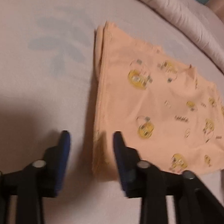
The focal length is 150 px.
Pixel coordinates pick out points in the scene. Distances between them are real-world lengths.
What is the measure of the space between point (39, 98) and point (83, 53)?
3.31 inches

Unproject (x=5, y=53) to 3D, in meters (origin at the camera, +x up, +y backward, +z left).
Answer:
(0.062, -0.126, 0.113)

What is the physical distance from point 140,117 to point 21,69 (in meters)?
0.141

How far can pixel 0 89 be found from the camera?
0.115 metres

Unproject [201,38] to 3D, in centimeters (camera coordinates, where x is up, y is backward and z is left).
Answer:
(22.6, -39.5, -30.1)

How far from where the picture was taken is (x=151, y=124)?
181 mm

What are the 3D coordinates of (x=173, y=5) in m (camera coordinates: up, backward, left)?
(0.300, -0.337, -0.191)

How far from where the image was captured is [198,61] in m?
0.384

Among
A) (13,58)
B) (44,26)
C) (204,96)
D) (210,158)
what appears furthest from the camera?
(204,96)

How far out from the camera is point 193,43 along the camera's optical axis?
421 mm

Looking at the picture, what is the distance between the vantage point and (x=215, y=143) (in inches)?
10.23

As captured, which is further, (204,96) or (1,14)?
(204,96)

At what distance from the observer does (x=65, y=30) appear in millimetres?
177

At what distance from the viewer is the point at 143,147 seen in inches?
6.64

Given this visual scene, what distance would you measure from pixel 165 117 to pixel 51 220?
0.587 feet

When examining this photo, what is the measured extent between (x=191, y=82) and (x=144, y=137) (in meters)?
0.187

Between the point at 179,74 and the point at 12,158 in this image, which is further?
the point at 179,74

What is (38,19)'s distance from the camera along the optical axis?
16.2 centimetres

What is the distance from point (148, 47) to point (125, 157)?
8.80 inches

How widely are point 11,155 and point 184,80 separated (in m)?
0.293

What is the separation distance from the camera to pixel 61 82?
0.496 ft

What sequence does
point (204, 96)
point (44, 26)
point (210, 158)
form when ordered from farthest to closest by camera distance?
1. point (204, 96)
2. point (210, 158)
3. point (44, 26)

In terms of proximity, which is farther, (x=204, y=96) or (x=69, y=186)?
(x=204, y=96)
